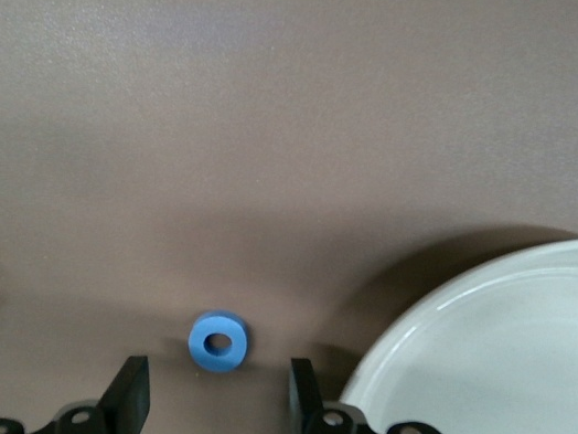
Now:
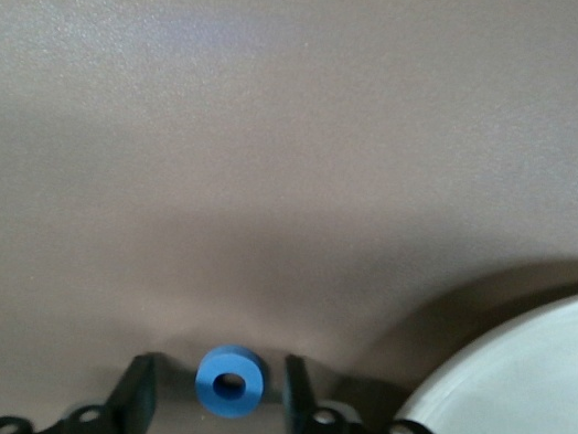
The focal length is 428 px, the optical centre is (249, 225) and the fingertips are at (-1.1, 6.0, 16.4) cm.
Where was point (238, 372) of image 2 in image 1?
[225, 332]
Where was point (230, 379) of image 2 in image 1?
[219, 338]
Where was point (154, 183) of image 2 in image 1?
[148, 172]
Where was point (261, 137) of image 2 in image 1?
[237, 129]
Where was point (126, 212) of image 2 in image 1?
[124, 198]
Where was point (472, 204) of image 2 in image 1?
[421, 181]
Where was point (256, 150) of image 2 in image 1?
[233, 141]
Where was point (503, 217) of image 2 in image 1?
[449, 191]
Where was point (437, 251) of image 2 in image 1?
[393, 222]
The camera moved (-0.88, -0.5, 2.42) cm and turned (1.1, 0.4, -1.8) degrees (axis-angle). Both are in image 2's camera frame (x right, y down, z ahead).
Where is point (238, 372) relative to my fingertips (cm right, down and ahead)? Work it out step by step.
In image 1: (225, 332)
Lens distortion: small
With the camera's turn undone = (225, 332) rotated by (-1.1, -0.4, 1.8) degrees = (218, 340)
Shift in y = 340 - 372 = -32 px
Pixels from centre = 340 - 225 = 115 px
Depth = (focal length * move down - pixels from centre * move ahead) / shift = (428 * (-0.5) - 115 * 2.42) / (-32) = (-214 - 278.3) / (-32) = -492.3 / (-32) = 15.4 cm
Right of the camera = (x - centre x) * depth / focal length = (238 - 249) * 15.4 / 428 = -0.4 cm
Down from the camera = (y - centre y) * depth / focal length = (372 - 225) * 15.4 / 428 = 5.3 cm
Offset = (right, down, depth) - fingertips = (-0.4, 5.3, 15.4) - (-1.1, 6.0, 16.4) = (0.7, -0.7, -1.0) cm
Between the fingers? yes
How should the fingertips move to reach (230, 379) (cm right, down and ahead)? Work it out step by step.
In image 1: (219, 338)
Lens distortion: small
With the camera's turn undone = (219, 338) rotated by (-1.1, -0.4, 1.8) degrees = (212, 346)
Shift in y = 346 - 379 = -33 px
Pixels from centre = 346 - 225 = 121 px
Depth = (focal length * move down - pixels from centre * move ahead) / shift = (428 * (-0.5) - 121 * 2.42) / (-33) = (-214 - 292.82) / (-33) = -506.82 / (-33) = 15.4 cm
Right of the camera = (x - centre x) * depth / focal length = (230 - 249) * 15.4 / 428 = -0.7 cm
Down from the camera = (y - centre y) * depth / focal length = (379 - 225) * 15.4 / 428 = 5.5 cm
Offset = (right, down, depth) - fingertips = (-0.7, 5.5, 15.4) - (-1.1, 6.0, 16.4) = (0.4, -0.5, -1.0) cm
Between the fingers? yes
